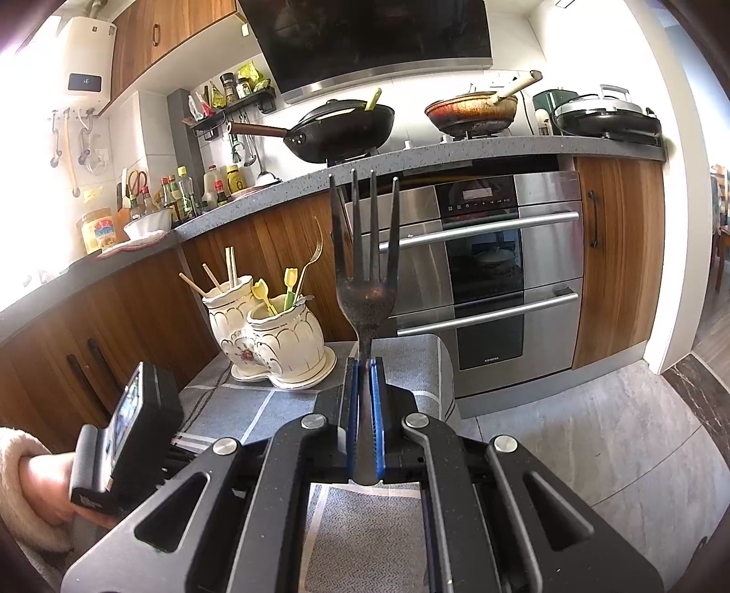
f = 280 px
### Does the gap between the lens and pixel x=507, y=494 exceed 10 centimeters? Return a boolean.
False

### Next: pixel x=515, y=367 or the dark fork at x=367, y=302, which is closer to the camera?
The dark fork at x=367, y=302.

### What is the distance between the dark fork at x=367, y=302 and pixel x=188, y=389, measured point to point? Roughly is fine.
46 centimeters.

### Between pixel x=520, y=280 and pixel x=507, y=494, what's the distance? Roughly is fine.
67 centimeters.

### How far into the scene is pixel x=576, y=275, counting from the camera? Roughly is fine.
58 centimeters.

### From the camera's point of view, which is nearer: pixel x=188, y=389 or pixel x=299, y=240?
Pixel x=188, y=389.

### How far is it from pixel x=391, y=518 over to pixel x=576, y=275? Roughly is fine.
72 centimeters.

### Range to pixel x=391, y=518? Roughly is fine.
17 centimeters.

